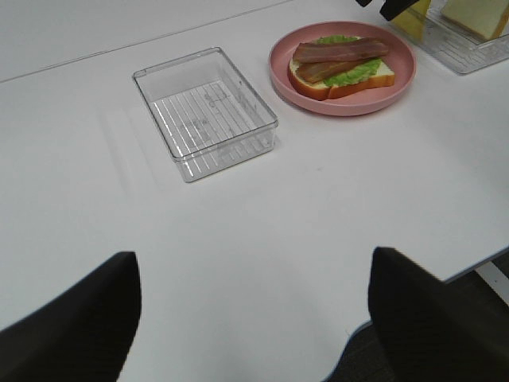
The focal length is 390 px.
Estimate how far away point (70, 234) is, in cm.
43.2
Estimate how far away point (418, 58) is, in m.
0.614
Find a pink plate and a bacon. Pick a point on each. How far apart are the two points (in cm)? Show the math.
Pink plate: pixel (371, 99), depth ≈ 54.5 cm
Bacon: pixel (368, 47), depth ≈ 56.6 cm
Gap across the image ≈ 7.9 cm
Depth gap = 56.6 - 54.5 = 2.1 cm
Straight-line distance = √(gap across the image² + depth gap²) = √(7.9² + 2.1²) = 8.2 cm
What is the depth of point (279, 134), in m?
0.519
